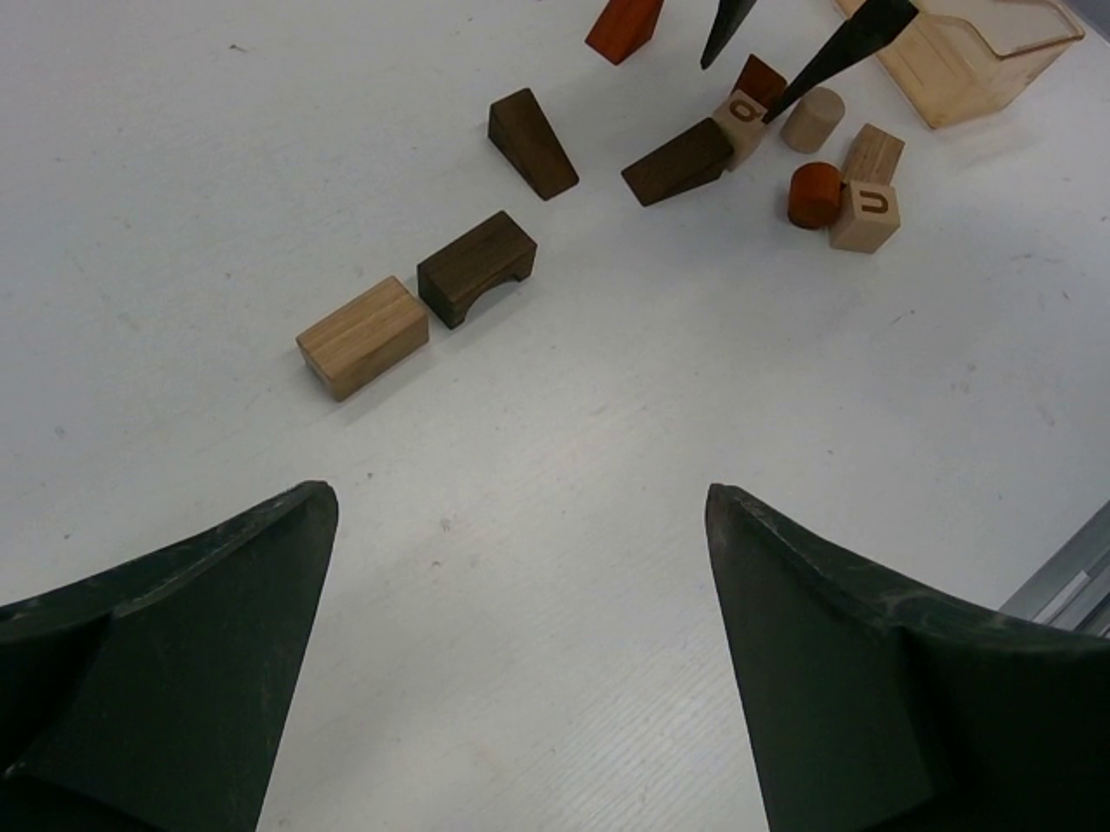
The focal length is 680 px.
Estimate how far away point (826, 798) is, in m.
0.086
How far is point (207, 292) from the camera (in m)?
0.363
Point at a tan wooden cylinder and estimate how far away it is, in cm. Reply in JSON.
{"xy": [819, 111], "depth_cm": 43.1}
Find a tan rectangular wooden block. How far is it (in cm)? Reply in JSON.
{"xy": [378, 328], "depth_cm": 33.6}
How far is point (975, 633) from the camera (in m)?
0.067
